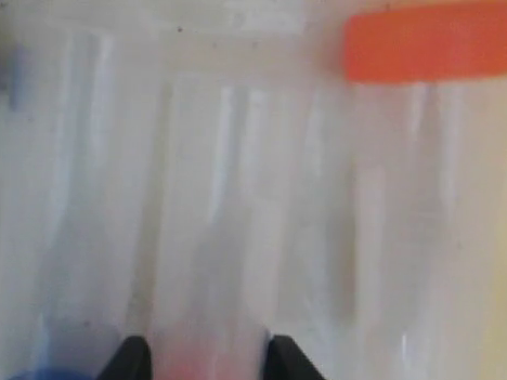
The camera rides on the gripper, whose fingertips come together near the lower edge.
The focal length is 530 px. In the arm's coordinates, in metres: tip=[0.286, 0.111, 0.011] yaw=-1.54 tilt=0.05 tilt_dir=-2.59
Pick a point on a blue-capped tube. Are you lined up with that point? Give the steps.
Blue-capped tube: pixel (49, 324)
Where the gripper would land: (206, 377)
Error right in the image ≈ -0.036 m
Error up in the image ≈ 0.008 m
Image right, in the arm's axes = (cos(yaw), sin(yaw)) = (cos(-1.54), sin(-1.54)) = (0.031, -1.000)
Image up, in the arm's axes = (-sin(yaw), cos(yaw)) = (1.000, 0.031)
Move = error right * image right + error up * image up = -0.036 * (0.031, -1.000) + 0.008 * (1.000, 0.031) = (0.007, 0.036) m
Goal = tip + move = (0.286, 0.111) + (0.007, 0.036) = (0.293, 0.147) m
Length of the move = sqrt(0.007^2 + 0.036^2) = 0.037 m
Lined up (within 0.02 m)? 0.037 >= 0.02, so no
